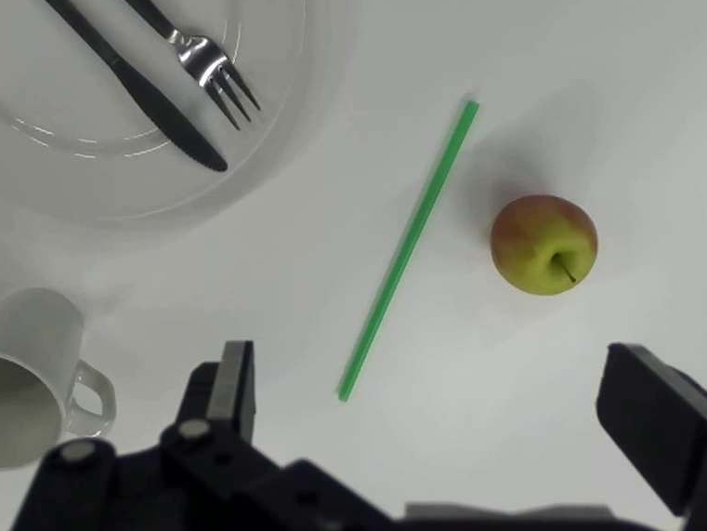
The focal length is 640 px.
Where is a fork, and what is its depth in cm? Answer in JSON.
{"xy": [207, 62], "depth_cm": 38.2}
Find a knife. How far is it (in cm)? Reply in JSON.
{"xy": [170, 121], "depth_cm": 39.1}
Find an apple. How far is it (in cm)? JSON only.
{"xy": [542, 232], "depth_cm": 40.5}
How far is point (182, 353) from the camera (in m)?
0.492
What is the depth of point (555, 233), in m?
0.403
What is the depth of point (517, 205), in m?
0.430
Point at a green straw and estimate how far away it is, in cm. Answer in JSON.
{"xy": [471, 104], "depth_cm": 42.1}
